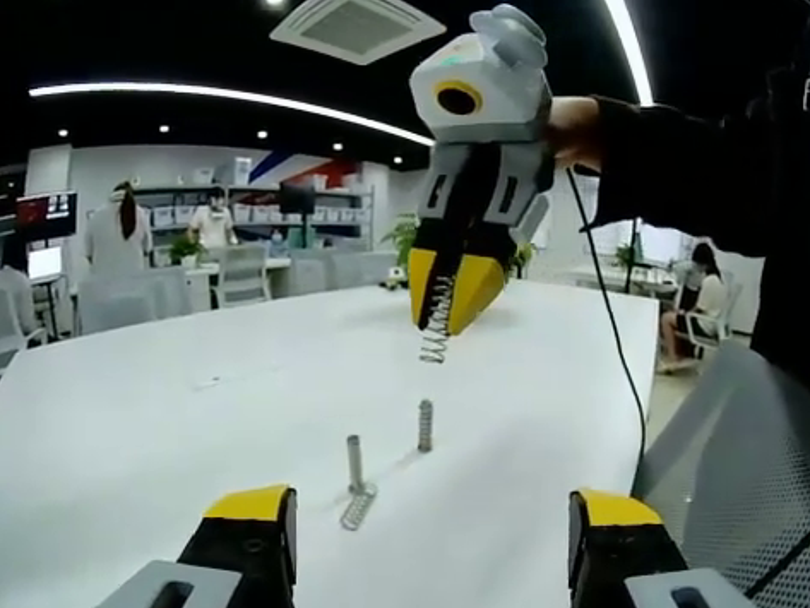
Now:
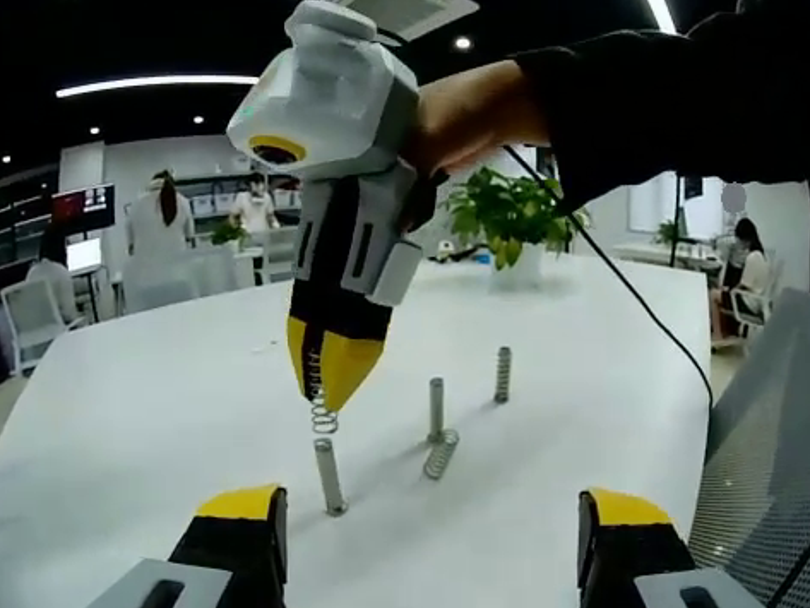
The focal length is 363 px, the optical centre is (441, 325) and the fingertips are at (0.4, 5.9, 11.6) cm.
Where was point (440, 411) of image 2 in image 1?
[359, 465]
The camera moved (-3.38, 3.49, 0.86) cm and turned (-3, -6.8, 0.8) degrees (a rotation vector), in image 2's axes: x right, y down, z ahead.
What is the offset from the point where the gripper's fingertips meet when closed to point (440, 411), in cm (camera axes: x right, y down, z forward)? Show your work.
Same point in image 1: (359, 465)
Lens distortion: too large to triangulate
Estimated depth ≈ 30.0 cm
Right of the camera ≈ 0.0 cm
Down from the camera ≈ 7.3 cm
From the fingertips = (right, down, depth) − fingertips = (0.0, 7.3, 30.0) − (0.4, 5.9, 11.6) = (-0.4, 1.4, 18.4) cm
Would the fingertips close on that exact spot? no
